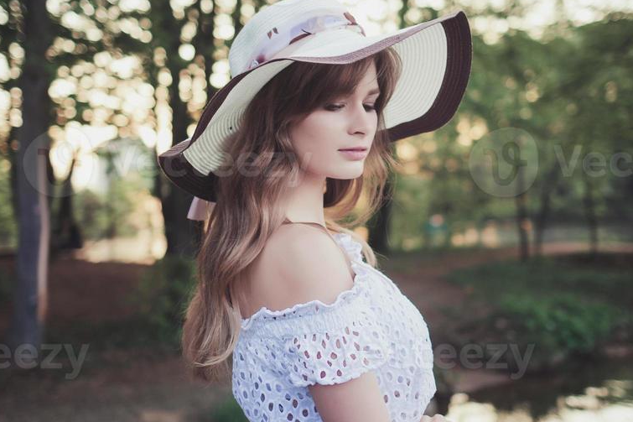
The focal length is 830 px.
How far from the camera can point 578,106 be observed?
50.8 feet

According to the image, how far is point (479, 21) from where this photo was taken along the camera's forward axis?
14.0 m

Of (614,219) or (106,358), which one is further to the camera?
(614,219)

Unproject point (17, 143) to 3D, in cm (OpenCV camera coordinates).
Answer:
(-302, -69, 841)

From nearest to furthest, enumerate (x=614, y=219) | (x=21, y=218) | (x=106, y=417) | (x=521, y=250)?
(x=106, y=417), (x=21, y=218), (x=521, y=250), (x=614, y=219)

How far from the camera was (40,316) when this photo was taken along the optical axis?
8621mm

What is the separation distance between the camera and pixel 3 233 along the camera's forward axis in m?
27.7

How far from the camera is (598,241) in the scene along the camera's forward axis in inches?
941

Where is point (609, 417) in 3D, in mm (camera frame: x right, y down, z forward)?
(2401, 1689, 6751)

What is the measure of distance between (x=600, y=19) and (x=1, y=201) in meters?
19.4

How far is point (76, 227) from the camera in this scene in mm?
21021

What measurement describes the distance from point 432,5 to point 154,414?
7.76 metres

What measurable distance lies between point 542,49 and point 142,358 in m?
9.88

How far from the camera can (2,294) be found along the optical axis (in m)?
14.2

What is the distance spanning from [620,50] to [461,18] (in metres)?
13.9

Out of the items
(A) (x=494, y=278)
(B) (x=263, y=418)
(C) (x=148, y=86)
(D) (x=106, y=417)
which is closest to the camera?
(B) (x=263, y=418)

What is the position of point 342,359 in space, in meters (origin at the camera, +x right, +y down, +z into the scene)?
(0.04, 0.22, 1.22)

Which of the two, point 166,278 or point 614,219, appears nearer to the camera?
point 166,278

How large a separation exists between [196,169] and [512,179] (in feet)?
59.0

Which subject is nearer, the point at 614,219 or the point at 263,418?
the point at 263,418

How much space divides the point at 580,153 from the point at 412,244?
35.8 ft

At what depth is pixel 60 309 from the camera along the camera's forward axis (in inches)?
514

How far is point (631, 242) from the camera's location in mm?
24163
